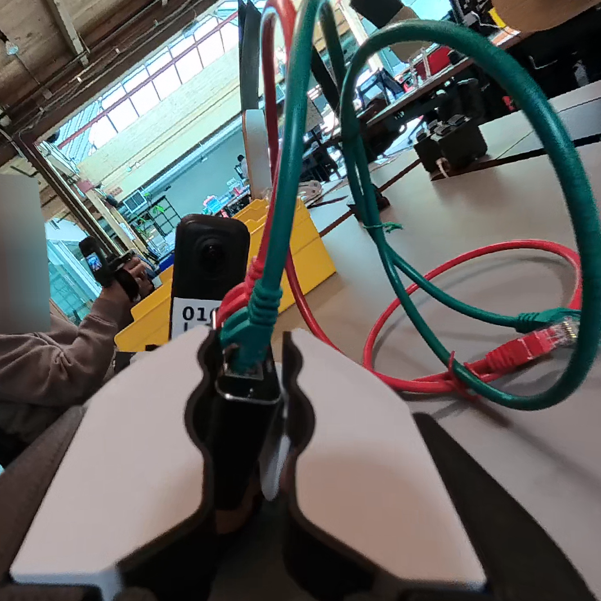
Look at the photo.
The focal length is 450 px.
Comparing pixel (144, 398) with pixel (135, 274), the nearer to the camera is pixel (144, 398).
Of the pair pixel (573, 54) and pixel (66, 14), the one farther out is pixel (66, 14).
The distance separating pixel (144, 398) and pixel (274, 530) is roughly 17.3 centimeters.
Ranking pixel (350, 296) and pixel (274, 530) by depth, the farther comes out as pixel (350, 296).
